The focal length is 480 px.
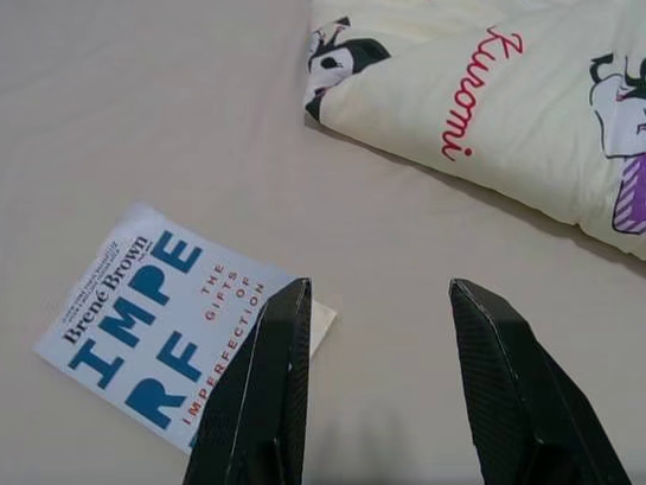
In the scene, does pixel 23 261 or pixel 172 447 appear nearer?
pixel 172 447

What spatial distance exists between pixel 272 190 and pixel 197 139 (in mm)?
121

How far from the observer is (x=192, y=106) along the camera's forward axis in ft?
1.898

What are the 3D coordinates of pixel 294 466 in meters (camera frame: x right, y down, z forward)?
(-0.004, 0.036, 0.077)

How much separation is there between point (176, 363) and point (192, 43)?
18.53 inches

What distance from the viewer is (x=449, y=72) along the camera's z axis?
17.72 inches

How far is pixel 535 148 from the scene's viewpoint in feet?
1.328

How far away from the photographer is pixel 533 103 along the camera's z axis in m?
0.416

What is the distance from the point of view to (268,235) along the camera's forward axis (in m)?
0.461

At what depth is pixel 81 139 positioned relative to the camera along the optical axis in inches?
21.93

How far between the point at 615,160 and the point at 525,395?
0.381 meters

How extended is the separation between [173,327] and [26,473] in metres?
0.142

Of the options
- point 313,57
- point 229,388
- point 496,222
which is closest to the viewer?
point 229,388

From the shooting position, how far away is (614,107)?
0.395m

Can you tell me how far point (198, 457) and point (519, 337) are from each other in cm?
5.5

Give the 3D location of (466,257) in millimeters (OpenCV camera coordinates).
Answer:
(132, 14, 431)

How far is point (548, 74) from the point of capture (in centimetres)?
42.8

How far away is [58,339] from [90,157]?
0.753ft

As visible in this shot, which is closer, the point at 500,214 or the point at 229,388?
the point at 229,388

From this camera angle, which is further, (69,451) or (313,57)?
(313,57)

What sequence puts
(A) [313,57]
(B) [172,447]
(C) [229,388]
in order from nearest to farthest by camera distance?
(C) [229,388]
(B) [172,447]
(A) [313,57]

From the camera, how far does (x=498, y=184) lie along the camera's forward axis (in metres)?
0.437

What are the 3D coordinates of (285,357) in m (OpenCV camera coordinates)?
(-0.006, 0.019, 0.080)
